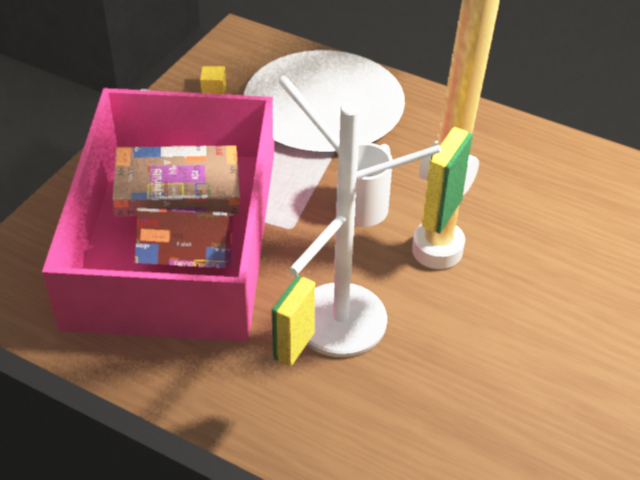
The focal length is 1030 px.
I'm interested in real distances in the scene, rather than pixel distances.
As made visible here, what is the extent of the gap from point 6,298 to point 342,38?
69.76 inches

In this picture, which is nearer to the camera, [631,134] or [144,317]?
[144,317]

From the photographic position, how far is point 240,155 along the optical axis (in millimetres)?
1647

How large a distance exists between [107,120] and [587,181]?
0.755 m

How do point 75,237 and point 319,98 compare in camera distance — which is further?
point 319,98

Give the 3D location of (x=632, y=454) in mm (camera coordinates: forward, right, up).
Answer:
(1278, 388, -267)

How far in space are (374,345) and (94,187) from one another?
0.481m

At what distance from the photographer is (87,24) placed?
2.652m

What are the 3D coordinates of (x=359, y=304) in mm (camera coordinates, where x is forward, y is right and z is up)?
(1423, 55, -89)

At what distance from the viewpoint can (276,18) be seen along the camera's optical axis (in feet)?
10.063

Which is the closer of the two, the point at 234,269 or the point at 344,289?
the point at 344,289

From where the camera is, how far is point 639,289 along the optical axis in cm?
146.8

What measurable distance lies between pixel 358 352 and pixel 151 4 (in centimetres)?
167.3

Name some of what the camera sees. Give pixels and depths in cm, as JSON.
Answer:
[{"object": "book", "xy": [176, 179], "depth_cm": 148.4}]

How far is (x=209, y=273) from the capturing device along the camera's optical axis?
147.3cm

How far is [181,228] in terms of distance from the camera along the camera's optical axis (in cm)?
141.8

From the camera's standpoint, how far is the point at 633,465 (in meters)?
1.267

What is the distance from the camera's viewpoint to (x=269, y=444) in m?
1.281
